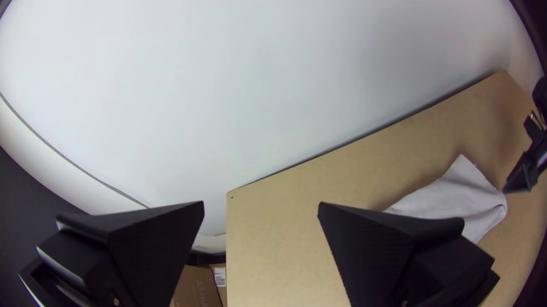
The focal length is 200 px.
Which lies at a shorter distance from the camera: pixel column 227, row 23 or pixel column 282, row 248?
pixel column 227, row 23

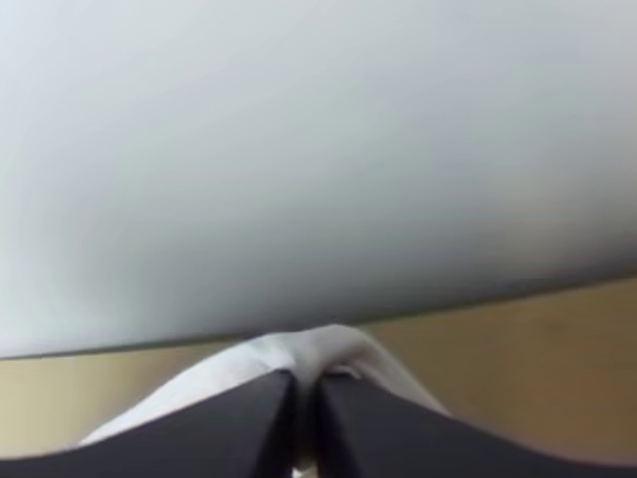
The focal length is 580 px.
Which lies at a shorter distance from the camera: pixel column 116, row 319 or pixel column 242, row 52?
pixel column 242, row 52

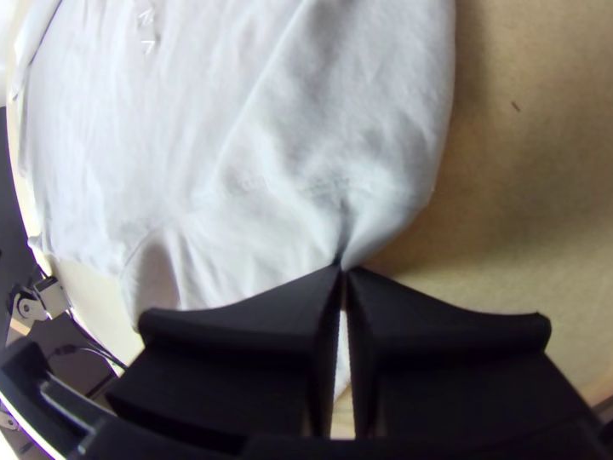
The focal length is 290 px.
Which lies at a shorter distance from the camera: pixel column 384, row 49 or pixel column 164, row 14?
pixel column 384, row 49

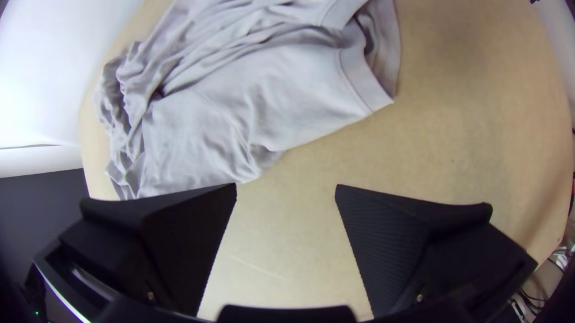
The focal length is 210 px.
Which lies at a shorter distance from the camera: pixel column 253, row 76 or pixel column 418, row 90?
pixel column 418, row 90

